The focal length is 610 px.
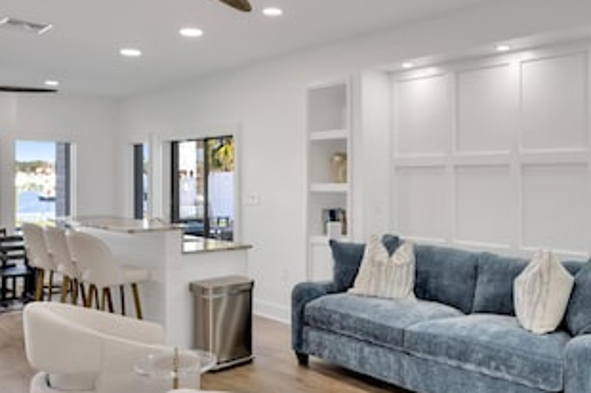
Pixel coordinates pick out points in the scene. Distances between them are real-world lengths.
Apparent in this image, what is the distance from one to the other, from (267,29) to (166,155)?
3897mm

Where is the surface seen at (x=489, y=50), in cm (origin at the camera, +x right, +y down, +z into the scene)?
(153, -114, 465)

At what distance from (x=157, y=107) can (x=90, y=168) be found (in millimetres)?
1681

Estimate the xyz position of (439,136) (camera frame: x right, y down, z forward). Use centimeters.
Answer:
(128, -52, 523)

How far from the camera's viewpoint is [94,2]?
479 centimetres

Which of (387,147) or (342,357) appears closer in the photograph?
(342,357)

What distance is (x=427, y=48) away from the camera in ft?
16.4

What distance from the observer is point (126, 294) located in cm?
549

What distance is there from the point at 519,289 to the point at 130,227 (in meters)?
3.19

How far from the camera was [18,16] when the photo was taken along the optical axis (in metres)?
5.19

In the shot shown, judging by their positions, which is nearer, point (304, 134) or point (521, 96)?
point (521, 96)

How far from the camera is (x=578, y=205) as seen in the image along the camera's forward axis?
13.8 feet

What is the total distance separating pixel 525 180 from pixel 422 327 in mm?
1509

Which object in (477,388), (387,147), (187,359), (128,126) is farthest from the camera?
(128,126)

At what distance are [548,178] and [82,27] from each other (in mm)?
4138

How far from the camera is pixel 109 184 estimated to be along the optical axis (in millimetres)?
9967

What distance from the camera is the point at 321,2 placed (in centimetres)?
466

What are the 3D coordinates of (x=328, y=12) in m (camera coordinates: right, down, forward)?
(0.28, -1.47, 4.91)

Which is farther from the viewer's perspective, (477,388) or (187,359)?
(477,388)

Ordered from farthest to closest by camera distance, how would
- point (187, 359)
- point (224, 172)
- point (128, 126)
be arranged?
point (128, 126)
point (224, 172)
point (187, 359)

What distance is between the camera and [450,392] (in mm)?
3691

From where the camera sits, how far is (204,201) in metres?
8.29

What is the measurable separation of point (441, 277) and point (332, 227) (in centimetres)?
159
